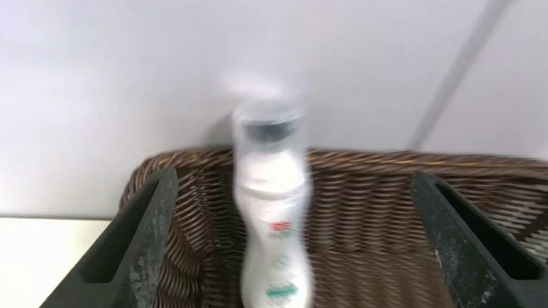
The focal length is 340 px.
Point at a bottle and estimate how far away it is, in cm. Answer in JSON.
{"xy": [273, 185], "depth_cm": 18.6}
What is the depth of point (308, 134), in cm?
22.6
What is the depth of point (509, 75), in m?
0.186
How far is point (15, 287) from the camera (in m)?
0.284
